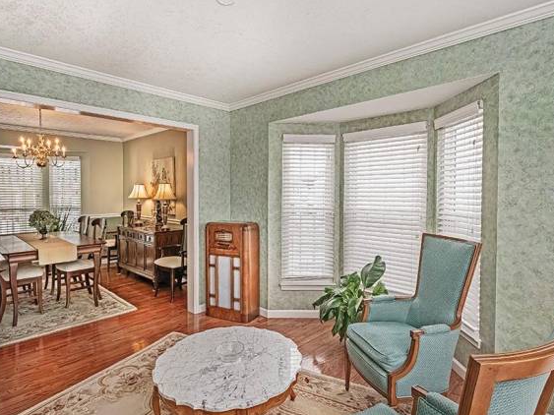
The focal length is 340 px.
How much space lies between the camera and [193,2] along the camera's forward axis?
202 centimetres

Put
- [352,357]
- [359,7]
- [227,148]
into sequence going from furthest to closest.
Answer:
1. [227,148]
2. [352,357]
3. [359,7]

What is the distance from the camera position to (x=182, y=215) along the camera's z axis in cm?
577

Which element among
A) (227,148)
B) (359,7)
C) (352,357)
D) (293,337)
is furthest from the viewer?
(227,148)

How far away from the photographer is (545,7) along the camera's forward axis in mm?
2077

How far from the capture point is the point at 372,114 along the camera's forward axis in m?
3.58

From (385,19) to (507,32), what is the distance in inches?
32.5

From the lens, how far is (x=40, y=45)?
8.53ft

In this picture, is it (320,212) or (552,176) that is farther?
(320,212)

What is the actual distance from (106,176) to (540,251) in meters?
7.18

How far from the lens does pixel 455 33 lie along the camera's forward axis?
2.46 m

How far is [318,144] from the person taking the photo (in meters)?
3.96

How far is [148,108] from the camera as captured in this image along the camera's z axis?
144 inches

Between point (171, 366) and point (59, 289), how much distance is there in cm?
336

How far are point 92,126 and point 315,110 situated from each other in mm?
4532

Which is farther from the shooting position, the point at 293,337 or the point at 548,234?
the point at 293,337

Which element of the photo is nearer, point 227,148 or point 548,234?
point 548,234

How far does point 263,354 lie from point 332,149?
2527mm

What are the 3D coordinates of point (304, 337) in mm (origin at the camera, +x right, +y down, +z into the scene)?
(280, 1337, 3513)

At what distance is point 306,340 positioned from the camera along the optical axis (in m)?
3.45

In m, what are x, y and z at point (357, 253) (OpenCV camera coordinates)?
(0.93, 0.53, 3.94)

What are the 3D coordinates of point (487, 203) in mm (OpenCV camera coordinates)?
(1547, -35, 2506)

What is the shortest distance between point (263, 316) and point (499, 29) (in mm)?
3550
